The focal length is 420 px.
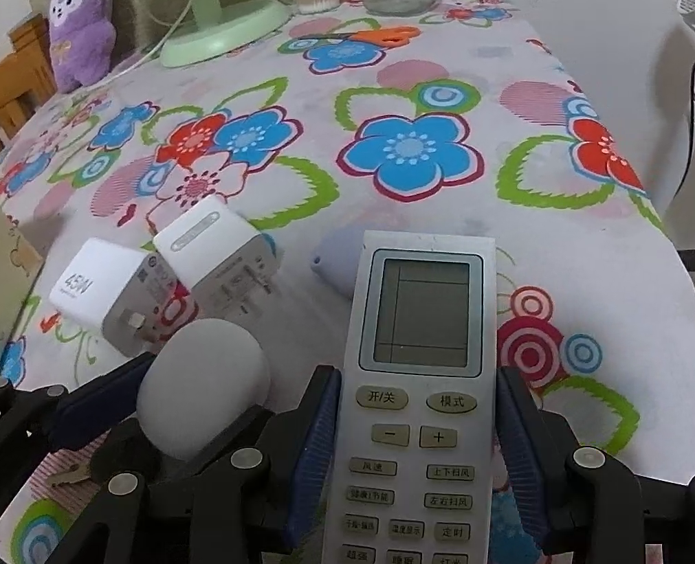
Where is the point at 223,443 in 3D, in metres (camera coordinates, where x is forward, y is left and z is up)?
(0.115, 0.038, -0.047)

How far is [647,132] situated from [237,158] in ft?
2.325

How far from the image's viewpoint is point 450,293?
0.125 metres

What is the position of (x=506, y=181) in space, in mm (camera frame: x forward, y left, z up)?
(198, -79, 51)

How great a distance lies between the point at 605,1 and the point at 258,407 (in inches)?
26.02

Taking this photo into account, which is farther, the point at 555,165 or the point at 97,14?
the point at 97,14

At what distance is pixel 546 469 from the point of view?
0.229 feet

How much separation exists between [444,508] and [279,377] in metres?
0.081

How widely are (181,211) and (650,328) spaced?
24.5cm

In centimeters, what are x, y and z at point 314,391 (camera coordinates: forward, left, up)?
(10.7, 0.9, -2.8)

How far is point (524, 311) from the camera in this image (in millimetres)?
153

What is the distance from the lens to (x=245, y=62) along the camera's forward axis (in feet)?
1.209

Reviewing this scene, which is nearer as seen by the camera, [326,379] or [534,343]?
[326,379]

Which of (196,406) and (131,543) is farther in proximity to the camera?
(196,406)

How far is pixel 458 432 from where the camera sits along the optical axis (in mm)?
104

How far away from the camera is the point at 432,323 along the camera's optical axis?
0.121 meters

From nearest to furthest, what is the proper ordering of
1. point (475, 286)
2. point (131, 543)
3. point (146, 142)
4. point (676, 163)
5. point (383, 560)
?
point (131, 543) < point (383, 560) < point (475, 286) < point (146, 142) < point (676, 163)

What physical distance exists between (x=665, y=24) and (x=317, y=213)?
645 millimetres

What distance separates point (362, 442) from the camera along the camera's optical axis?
108 millimetres

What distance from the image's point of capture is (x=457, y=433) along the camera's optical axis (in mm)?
104

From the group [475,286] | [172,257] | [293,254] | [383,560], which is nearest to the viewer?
[383,560]

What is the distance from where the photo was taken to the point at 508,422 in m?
0.094
